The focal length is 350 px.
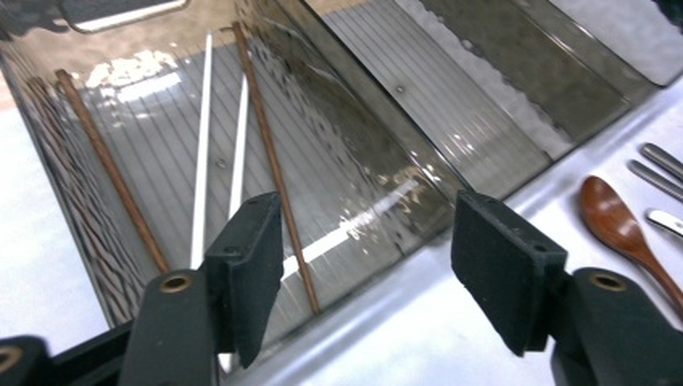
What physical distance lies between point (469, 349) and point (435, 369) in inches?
1.04

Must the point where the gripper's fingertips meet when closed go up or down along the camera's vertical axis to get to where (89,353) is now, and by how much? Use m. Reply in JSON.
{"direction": "down", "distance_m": 0.020}

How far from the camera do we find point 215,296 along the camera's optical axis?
6.9cm

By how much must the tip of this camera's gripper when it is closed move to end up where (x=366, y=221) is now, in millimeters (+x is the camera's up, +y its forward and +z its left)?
(-12, 133, -8)

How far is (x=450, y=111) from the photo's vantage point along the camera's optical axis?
307mm

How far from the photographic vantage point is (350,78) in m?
0.22

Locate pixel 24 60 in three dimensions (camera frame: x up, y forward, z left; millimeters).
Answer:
(83, 216, 196)

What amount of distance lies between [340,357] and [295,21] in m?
0.22

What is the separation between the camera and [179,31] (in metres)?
0.29

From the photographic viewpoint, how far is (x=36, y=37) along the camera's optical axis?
23.4 centimetres

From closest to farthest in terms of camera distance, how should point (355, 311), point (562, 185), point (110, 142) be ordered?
point (355, 311), point (110, 142), point (562, 185)

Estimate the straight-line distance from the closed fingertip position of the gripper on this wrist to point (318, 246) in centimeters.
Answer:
12.5

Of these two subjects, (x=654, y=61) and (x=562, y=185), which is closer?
(x=562, y=185)

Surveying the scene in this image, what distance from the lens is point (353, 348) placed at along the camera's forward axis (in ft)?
0.69

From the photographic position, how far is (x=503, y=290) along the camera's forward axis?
0.260 ft

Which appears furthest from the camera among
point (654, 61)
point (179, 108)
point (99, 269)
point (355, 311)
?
point (654, 61)

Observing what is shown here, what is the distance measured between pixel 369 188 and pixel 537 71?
166mm

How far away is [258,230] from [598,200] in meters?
0.28

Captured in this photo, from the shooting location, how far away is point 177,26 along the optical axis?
0.932 ft

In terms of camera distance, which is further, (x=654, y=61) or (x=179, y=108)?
(x=654, y=61)

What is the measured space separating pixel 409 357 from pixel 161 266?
0.16 m

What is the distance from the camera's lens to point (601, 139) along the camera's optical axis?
32.4 cm

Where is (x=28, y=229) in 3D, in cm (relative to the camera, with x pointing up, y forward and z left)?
(-2.2, 21.1, 19.1)

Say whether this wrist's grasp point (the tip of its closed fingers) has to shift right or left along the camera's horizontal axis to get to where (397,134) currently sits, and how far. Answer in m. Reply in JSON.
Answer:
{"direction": "right", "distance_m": 0.024}

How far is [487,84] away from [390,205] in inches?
6.40

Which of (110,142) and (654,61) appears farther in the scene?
(654,61)

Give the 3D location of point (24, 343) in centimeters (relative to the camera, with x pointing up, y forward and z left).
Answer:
(-2.3, 5.2, 4.7)
